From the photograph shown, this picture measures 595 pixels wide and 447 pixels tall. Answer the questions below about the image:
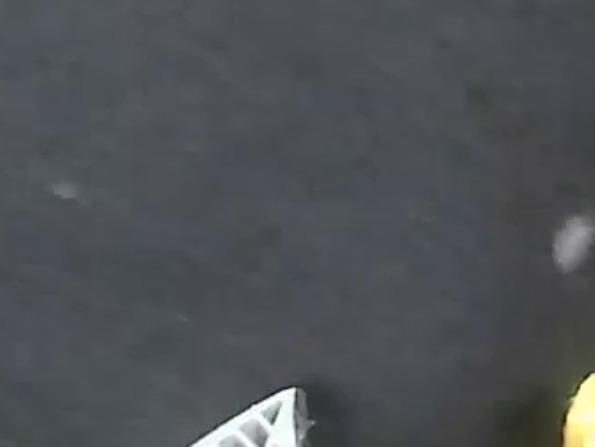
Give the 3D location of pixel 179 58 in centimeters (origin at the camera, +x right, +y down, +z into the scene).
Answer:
(-2.0, -2.9, 14.9)

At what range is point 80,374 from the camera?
0.150 meters

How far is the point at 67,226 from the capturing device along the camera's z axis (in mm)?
149

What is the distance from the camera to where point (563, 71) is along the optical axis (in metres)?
0.155

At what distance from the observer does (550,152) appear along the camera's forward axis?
15.6cm

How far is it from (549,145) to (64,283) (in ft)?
0.307

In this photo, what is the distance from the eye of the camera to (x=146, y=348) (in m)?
0.151

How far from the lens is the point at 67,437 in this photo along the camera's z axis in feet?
0.495

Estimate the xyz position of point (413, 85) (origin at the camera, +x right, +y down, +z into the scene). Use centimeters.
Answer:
(2.2, -2.6, 15.3)

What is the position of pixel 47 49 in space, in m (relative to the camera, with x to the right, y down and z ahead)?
(-0.041, -0.029, 0.147)

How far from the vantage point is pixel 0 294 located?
14.9cm

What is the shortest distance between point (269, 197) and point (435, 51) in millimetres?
41

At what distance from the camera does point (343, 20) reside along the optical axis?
0.151 metres

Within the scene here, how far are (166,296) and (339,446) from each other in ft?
0.143

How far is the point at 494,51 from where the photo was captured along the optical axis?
0.154m

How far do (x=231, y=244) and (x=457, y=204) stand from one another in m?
0.043

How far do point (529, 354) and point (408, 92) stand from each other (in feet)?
0.187

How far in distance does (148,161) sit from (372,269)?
0.045 metres
